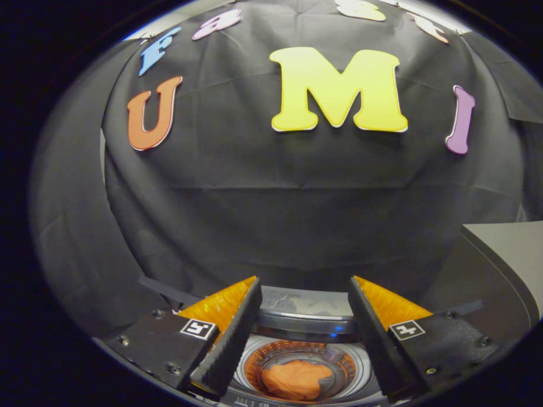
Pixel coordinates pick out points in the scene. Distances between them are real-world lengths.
1. Calculate the distance from the spot at 423,260 to the spot at 377,333.
77.7 centimetres
2. Tell which is farther away: the spot at 227,336 or the spot at 202,287.
the spot at 202,287
3. If you stretched a string from the spot at 434,182 straight to the spot at 366,223, how long would it be?
28.6 centimetres
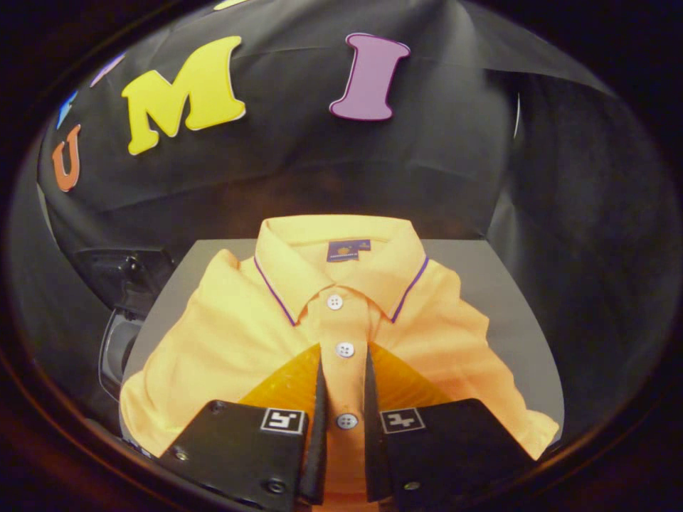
4. Calculate the distance from the spot at 519,251 to the spot at 420,407.
55.8 centimetres
5. Tell which is farther away: the spot at 472,287 or the spot at 390,139.
the spot at 390,139
6. If you stretched a string from the spot at 390,139 straight to the spot at 472,287, how long would it be?
45.5 centimetres
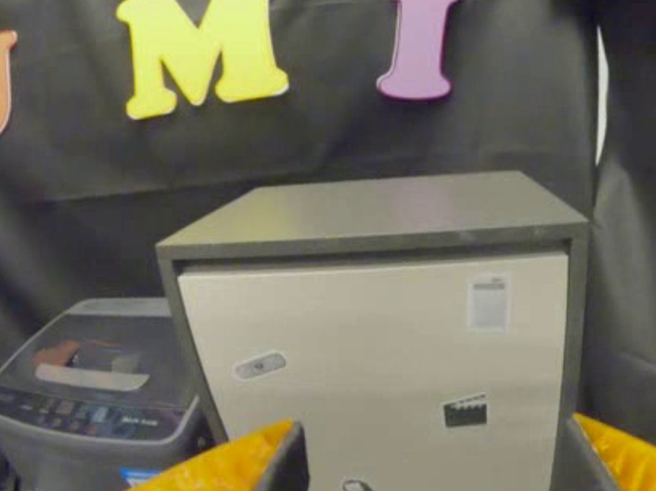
7. Calculate the distance from the silver cabinet located at 380,429 to the small grey top-loading washing machine located at 91,412.
38.5 centimetres
8. Tell which is farther away: the small grey top-loading washing machine located at 91,412 or the silver cabinet located at 380,429.
the small grey top-loading washing machine
9. If you stretched a string from the spot at 383,332 straight to the spot at 509,349, how long would it be?
10.9 centimetres
